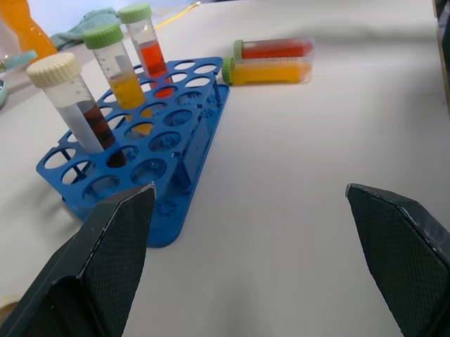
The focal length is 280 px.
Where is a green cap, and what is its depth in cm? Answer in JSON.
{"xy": [103, 35], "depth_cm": 23.8}
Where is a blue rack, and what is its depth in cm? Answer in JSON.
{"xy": [167, 157], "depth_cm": 21.4}
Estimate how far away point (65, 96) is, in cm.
20.5
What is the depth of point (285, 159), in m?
0.252
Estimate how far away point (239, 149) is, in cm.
27.6
